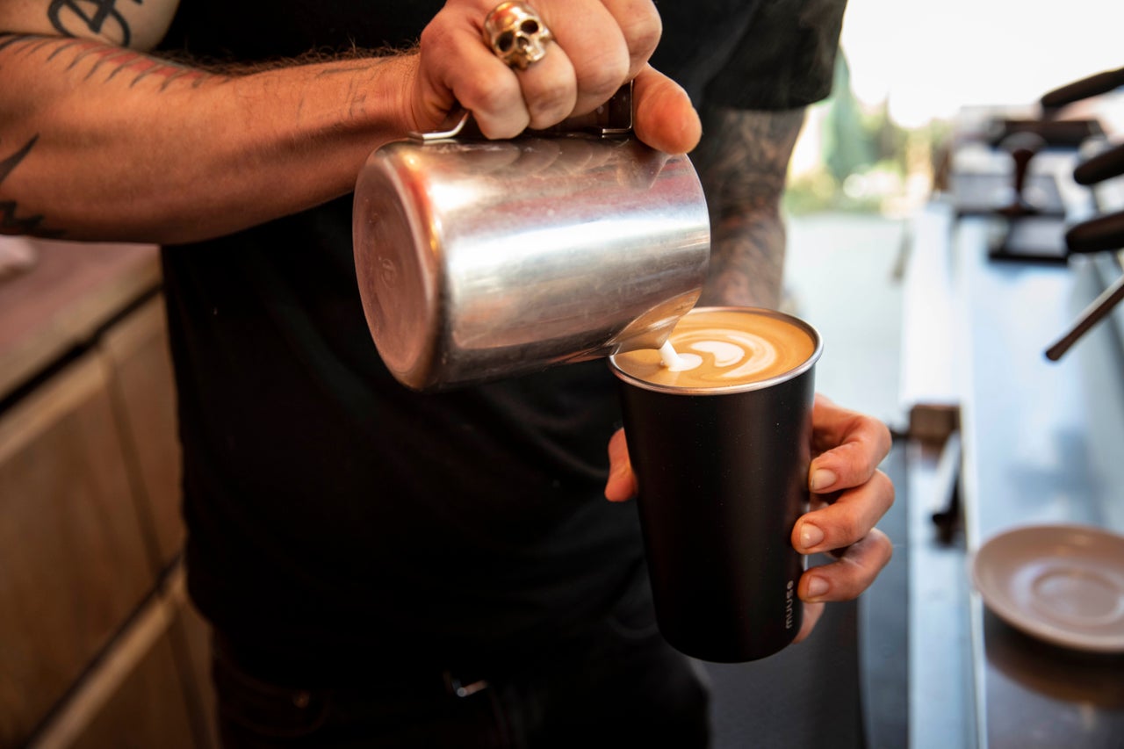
(1) Looking at the picture, what's the actual width of the stainless steel milk pitcher at [525, 252]? Roughly is fine.
Solution: About 9 cm.
(2) How far are the cup rim at [738, 385] and the stainless steel milk pitcher at [525, 252] from each other? Roughly is fine.
Solution: About 11 cm.
(3) How long is the cup rim at [738, 385] in reality? Roughly is fine.
Solution: About 8 cm.
(4) What would a ruler say the black reusable coffee cup at [725, 506] is, lengthwise? Roughly is fine.
Solution: About 15 cm.
(5) How far is the cup rim at [738, 385] from me, looking through this camera? Roughly is fine.
Solution: About 58 cm.
(6) What is the maximum extent of the stainless steel milk pitcher at [525, 252]? Roughly is fine.
Solution: About 13 cm.
